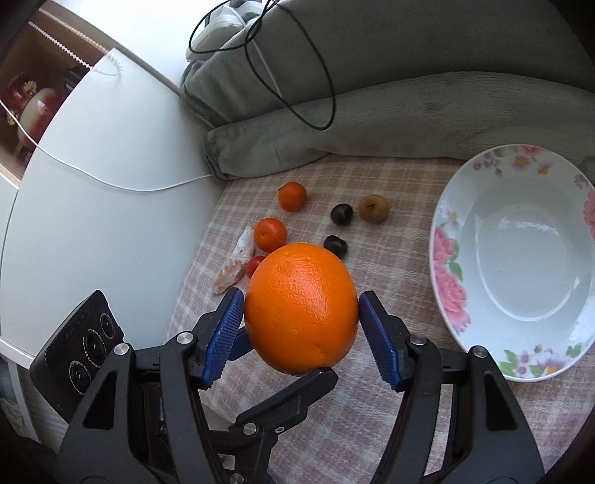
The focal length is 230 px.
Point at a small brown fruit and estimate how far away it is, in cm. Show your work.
Position in the image: (375, 207)
Endpoints: (374, 194), (374, 222)
Apparent span = 222 - 194 = 28 px
True span ~ 2.6 cm
Distance from the camera = focal length * true span / apparent span = 230 * 2.6 / 28 = 21.4 cm
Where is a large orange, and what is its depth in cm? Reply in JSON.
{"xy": [300, 305], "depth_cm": 9.8}
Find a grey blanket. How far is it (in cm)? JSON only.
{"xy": [430, 77], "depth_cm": 15.0}
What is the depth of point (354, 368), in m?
0.164
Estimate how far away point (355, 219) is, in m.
0.231
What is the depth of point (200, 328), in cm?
8.1
